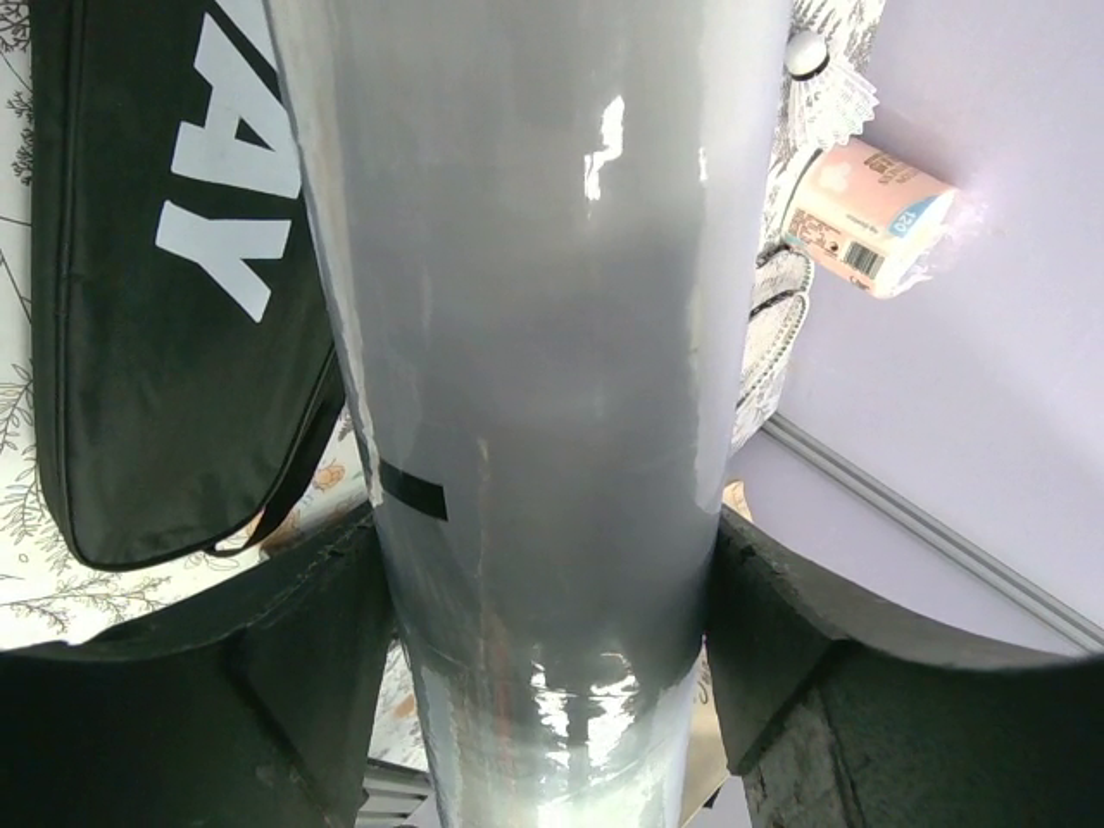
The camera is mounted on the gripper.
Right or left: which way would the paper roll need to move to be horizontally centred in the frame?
left

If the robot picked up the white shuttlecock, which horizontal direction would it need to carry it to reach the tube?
left

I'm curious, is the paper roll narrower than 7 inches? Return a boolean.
true

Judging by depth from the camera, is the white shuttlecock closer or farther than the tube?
farther

